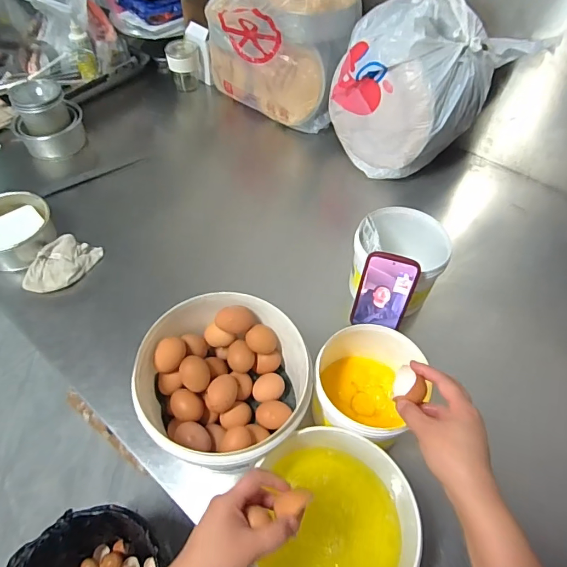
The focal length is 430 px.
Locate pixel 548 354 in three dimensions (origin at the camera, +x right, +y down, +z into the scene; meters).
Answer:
(0.479, 0.128, 0.807)

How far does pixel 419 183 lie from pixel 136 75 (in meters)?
0.855

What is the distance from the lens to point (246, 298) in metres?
0.633

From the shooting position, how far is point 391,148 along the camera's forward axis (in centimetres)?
94.1

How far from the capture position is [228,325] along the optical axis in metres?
0.632

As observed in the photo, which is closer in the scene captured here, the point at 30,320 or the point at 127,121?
the point at 30,320

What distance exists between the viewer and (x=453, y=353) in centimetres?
80.4

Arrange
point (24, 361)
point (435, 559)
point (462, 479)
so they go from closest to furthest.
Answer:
point (462, 479), point (435, 559), point (24, 361)

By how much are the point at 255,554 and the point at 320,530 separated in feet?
0.673

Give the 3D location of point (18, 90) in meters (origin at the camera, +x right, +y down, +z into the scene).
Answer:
(-0.600, -0.437, 0.946)

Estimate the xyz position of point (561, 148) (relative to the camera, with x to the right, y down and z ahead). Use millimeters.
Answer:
(614, -299, 985)

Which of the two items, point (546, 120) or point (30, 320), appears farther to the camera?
point (546, 120)

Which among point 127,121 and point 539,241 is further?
point 127,121

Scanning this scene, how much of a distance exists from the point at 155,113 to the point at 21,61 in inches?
15.05

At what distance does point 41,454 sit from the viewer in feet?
4.447

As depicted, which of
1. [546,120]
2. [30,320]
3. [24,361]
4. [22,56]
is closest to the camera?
[30,320]

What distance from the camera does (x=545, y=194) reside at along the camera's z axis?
0.983 meters

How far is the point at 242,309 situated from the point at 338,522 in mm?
307

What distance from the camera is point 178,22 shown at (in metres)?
1.142

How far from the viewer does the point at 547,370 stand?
0.792 metres

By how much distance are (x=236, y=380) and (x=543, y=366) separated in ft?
1.825

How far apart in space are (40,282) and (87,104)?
1.766 ft

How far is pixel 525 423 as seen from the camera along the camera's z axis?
2.531 feet
